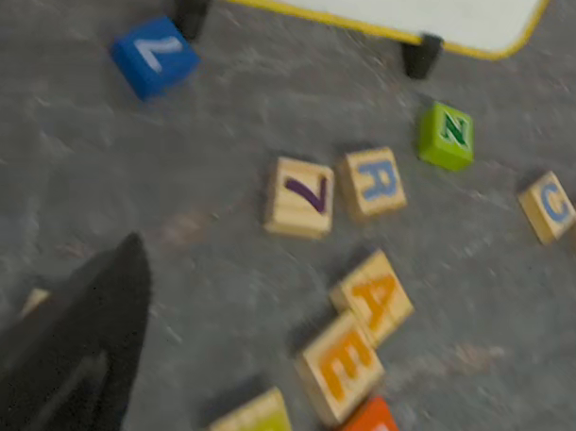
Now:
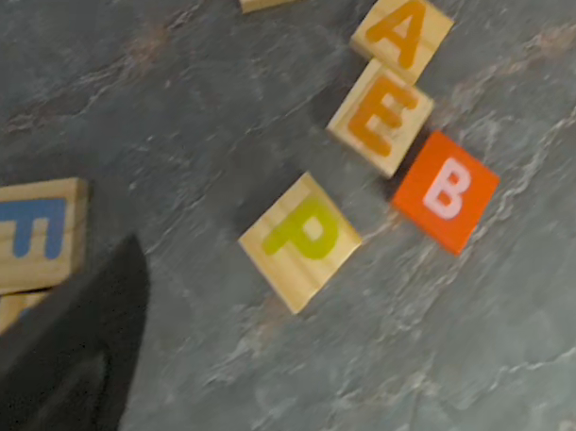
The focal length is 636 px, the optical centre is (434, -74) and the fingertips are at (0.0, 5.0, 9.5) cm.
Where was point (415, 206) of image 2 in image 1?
out of view
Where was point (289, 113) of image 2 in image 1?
[268, 332]
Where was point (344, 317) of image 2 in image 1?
out of view
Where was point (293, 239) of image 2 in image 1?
out of view
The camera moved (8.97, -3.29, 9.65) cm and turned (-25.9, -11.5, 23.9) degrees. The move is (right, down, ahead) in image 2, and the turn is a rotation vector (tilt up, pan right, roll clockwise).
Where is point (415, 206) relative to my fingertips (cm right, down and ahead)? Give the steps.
Same point in image 1: out of view, so can't triangulate
Depth by eye ≈ 22.5 cm
Right of the camera ≈ -0.7 cm
Down from the camera ≈ 9.3 cm
From the fingertips = (right, down, depth) - fingertips = (-0.7, 9.3, 22.5) - (0.0, 5.0, 9.5) = (-0.7, 4.3, 13.0) cm
Would closing now pinch that exact spot? no
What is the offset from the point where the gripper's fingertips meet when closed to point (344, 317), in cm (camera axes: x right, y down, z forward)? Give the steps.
Same point in image 1: out of view, so can't triangulate
Depth by eye ≈ 22.1 cm
Right of the camera ≈ -3.1 cm
Down from the camera ≈ 12.8 cm
From the fingertips = (right, down, depth) - fingertips = (-3.1, 12.8, 22.1) - (0.0, 5.0, 9.5) = (-3.1, 7.8, 12.6) cm
Would closing now pinch that exact spot? no
